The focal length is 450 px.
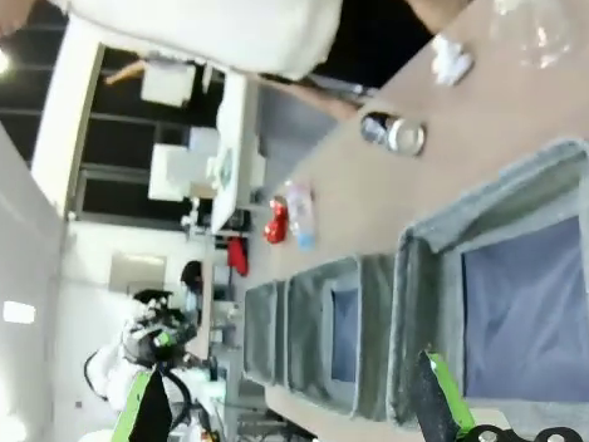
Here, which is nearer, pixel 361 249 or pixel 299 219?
pixel 361 249

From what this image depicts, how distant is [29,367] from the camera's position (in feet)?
13.658

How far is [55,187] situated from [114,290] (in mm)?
1653

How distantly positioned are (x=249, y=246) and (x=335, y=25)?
449.5 centimetres

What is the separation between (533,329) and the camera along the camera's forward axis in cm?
36.9

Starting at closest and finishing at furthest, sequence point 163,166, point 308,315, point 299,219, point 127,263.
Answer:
1. point 308,315
2. point 299,219
3. point 163,166
4. point 127,263

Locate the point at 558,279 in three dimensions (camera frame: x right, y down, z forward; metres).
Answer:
(0.229, 0.047, 0.350)

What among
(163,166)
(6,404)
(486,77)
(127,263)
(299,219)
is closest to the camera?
(486,77)

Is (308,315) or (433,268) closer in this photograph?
(433,268)

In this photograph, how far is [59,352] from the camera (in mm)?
5337

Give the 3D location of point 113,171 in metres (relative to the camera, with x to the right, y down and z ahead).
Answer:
(-2.559, -0.734, 6.174)

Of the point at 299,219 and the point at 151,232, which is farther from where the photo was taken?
the point at 151,232

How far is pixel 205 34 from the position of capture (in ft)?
2.411

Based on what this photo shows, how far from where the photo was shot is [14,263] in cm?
382.8

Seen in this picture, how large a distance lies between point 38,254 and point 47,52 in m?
3.099

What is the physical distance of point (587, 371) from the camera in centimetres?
30.1

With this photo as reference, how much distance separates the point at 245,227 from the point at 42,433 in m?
3.412

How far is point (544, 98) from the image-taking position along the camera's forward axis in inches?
15.47

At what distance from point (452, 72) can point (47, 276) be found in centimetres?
559.5

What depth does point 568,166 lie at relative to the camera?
30.2cm

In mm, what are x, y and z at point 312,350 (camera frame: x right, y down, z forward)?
(33, 235, 811)

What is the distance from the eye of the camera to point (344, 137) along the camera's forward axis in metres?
0.869

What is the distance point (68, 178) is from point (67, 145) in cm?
49.3
